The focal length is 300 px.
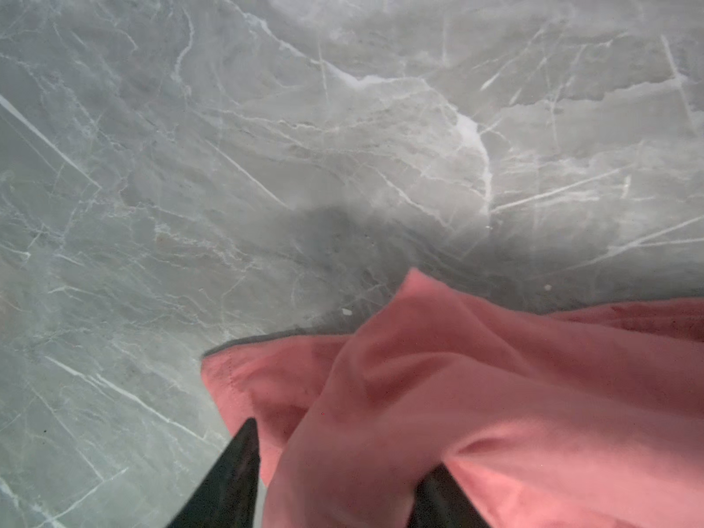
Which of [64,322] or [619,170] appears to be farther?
[64,322]

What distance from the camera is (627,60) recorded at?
163mm

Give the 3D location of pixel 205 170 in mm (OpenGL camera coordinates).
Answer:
(-92, 54, -178)

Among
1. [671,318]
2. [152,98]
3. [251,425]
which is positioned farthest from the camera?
[152,98]

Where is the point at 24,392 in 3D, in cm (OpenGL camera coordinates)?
(-22.8, -8.4, -18.7)

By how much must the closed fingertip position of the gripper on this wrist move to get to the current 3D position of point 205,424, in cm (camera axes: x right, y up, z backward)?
(-8.4, -4.3, -8.5)

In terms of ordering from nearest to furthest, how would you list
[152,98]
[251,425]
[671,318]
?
[251,425] → [671,318] → [152,98]

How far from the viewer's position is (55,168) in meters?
0.18

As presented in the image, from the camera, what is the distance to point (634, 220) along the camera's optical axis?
6.41 inches

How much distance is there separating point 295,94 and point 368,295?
11.9cm

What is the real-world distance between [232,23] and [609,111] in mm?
215

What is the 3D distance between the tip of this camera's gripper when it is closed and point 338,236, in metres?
0.10

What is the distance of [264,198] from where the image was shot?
0.576ft

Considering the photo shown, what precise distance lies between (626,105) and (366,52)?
13.7 centimetres

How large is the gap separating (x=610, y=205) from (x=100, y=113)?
306 mm

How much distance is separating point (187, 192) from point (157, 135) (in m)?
0.04

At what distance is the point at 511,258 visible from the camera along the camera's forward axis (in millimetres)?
167

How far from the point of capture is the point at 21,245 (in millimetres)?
187

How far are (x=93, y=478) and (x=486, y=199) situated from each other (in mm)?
299

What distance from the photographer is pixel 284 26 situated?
0.17 meters

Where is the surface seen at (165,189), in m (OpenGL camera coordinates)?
(-0.119, 0.044, -0.180)

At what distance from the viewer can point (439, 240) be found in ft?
0.56

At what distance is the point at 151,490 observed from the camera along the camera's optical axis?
0.18 metres

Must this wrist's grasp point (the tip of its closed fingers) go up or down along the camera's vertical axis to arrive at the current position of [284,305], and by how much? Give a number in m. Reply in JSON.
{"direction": "up", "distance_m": 0.028}

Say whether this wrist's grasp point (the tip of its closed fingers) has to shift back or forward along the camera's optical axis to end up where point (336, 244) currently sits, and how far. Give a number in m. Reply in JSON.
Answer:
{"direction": "forward", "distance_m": 0.080}

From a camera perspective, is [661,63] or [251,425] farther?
[661,63]
